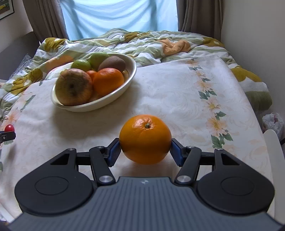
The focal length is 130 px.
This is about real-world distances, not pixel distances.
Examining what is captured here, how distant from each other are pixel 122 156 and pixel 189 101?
142 millimetres

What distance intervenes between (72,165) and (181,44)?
0.859 m

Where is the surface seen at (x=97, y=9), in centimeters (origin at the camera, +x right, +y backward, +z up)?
(-49.9, -107.4, 108.4)

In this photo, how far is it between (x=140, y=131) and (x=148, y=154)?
0.071 feet

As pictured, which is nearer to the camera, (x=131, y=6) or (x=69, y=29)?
(x=131, y=6)

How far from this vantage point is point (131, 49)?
0.815 meters

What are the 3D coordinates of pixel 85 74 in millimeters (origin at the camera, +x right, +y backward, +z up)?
(-100, -206, 60)

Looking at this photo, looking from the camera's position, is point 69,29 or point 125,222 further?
point 69,29

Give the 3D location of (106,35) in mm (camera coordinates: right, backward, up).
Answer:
(-332, -1025, 661)

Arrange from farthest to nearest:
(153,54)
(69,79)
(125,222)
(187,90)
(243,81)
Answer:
(153,54)
(243,81)
(187,90)
(69,79)
(125,222)

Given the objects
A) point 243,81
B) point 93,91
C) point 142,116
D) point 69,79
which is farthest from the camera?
point 243,81

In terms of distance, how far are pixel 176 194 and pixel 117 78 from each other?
0.665 ft

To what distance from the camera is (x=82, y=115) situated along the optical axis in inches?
8.74

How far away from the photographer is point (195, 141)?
16.9cm

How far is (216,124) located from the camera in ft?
0.601

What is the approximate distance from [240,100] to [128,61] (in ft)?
0.793

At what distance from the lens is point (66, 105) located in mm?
200

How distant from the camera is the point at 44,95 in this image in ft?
0.937

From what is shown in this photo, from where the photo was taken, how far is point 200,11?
911mm

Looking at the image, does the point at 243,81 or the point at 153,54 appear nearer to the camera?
the point at 243,81

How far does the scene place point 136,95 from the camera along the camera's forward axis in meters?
0.243

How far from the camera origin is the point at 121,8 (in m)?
1.078

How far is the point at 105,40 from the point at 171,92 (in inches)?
36.06
